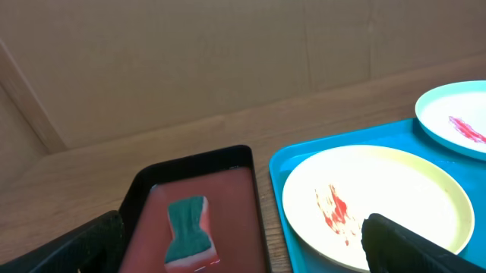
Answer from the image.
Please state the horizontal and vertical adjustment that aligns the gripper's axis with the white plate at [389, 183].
right by 18.1 centimeters, then down by 11.4 centimeters
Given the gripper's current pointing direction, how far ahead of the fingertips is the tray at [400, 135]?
27.9 centimeters
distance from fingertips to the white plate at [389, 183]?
27.9 centimeters
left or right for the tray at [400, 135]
right
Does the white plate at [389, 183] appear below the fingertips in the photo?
no
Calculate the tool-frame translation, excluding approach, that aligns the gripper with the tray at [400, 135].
right by 24.8 centimeters, then down by 9.6 centimeters
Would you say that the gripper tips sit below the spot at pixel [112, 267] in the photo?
no
